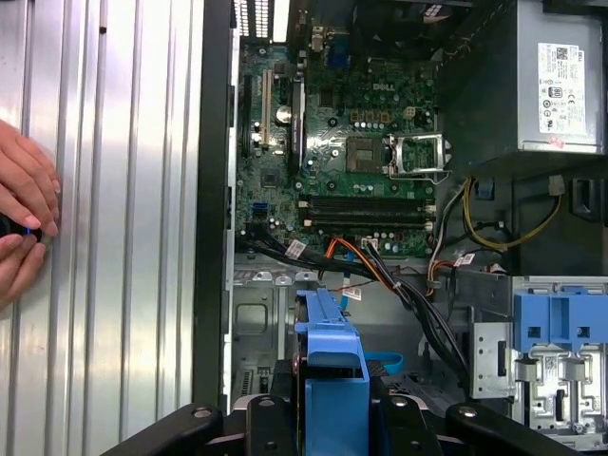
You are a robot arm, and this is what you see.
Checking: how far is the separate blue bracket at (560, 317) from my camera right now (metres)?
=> 0.303 metres
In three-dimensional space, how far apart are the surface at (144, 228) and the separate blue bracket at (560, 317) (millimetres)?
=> 421 millimetres
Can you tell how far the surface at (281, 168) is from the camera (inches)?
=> 17.1 inches
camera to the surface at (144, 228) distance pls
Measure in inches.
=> 17.2 inches
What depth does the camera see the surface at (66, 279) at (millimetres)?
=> 427 millimetres
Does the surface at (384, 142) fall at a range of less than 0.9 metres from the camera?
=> yes
